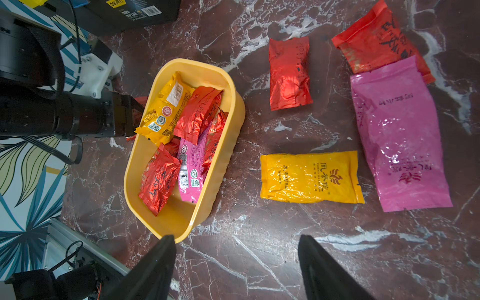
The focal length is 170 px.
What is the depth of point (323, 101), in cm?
22.8
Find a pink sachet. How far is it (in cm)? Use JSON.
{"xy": [400, 134], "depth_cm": 16.1}
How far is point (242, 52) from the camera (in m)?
0.288
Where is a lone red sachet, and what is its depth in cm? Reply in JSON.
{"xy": [289, 74], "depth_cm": 21.8}
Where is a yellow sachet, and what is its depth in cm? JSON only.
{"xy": [310, 178], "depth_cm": 19.6}
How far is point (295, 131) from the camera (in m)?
0.240
